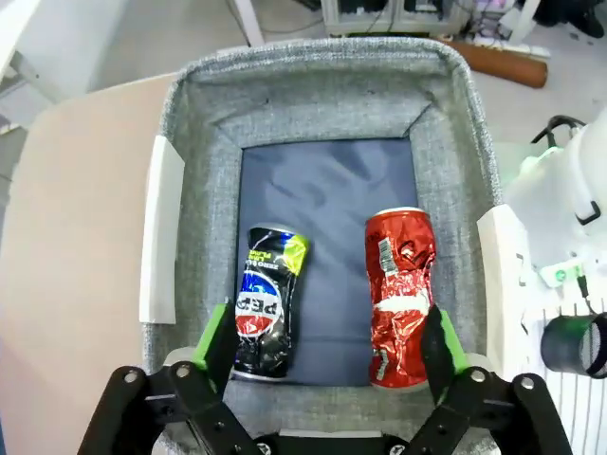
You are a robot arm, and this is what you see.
Input: Can you estimate how far the crushed red can at (x=398, y=295) is from the Pepsi can at (x=267, y=300)? A rough figure will do.
Output: Around 4 inches.
Input: Checking: how far is the Pepsi can at (x=267, y=300) from my camera right now? A rough figure will do.
Output: Around 10 inches.
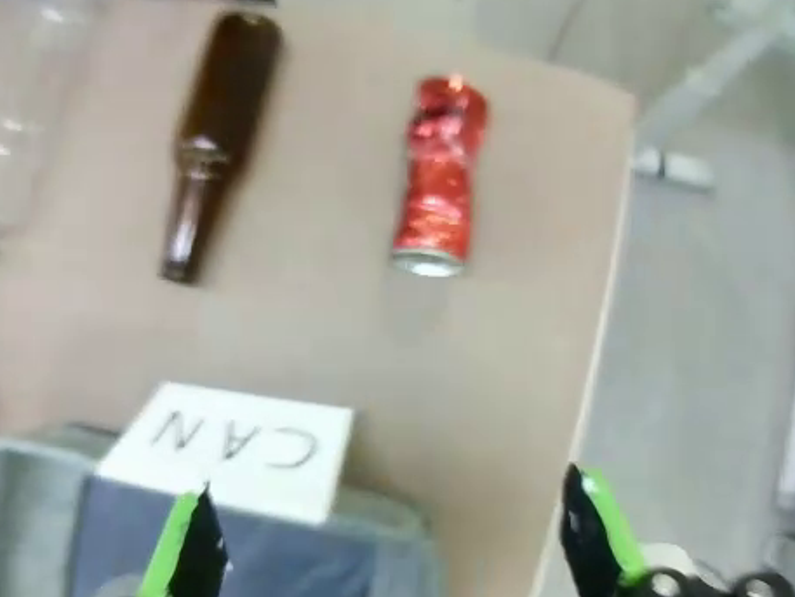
Input: Checking: how far is the crushed red can from my camera right now? A rough figure will do.
Output: Around 15 inches.
